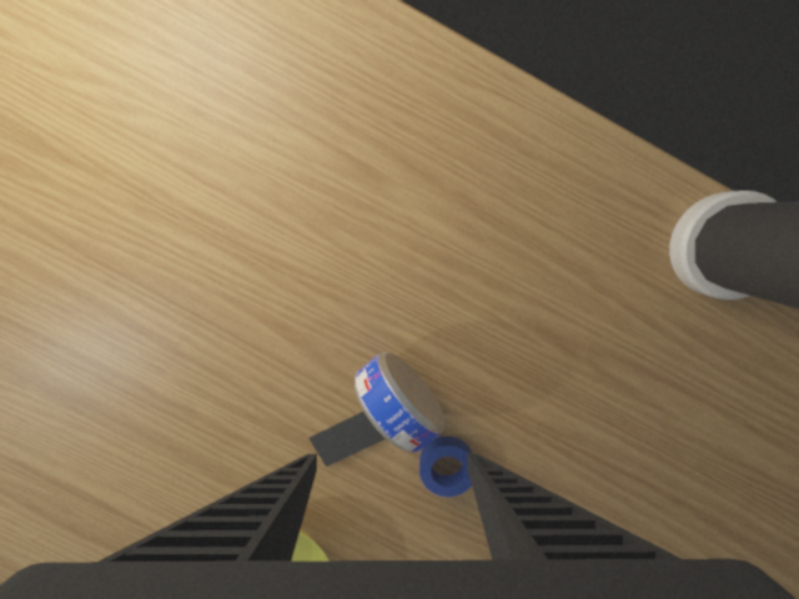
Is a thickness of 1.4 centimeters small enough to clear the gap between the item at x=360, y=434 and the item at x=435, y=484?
yes
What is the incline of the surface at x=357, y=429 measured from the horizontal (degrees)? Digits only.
0
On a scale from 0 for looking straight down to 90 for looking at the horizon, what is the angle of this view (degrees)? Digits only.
12
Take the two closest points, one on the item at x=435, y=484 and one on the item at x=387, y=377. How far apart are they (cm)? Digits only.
2.5
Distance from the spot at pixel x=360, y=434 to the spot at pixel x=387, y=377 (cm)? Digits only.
11.4
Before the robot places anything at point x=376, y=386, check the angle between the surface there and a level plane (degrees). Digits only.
46
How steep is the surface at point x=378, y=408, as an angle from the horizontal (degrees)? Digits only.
24
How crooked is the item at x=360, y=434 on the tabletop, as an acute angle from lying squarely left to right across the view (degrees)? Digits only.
28
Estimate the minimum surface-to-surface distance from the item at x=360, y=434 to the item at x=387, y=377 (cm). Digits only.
1.0
